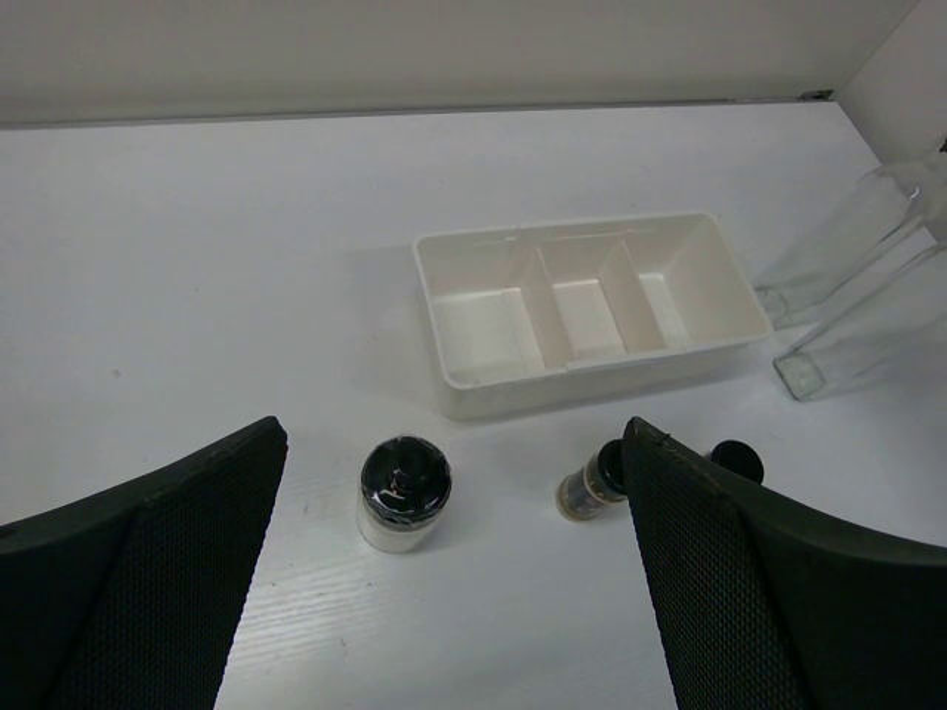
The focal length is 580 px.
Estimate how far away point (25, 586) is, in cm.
6.4
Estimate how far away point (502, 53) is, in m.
0.656
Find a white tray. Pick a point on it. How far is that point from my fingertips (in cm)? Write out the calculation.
Where the fingertips would meet: at (449, 425), depth: about 14.9 cm
White tray: at (653, 329), depth: about 52.8 cm
Ahead = object depth - fingertip depth = 52.8 - 14.9 = 37.9 cm
Right of the fingertips: about 17.0 cm
Down from the fingertips: about -4.5 cm
Distance = sqrt(ahead^2 + right^2 + down^2) = sqrt(37.9^2 + 17.0^2 + (-4.5)^2) = 41.8 cm
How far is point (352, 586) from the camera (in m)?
0.435
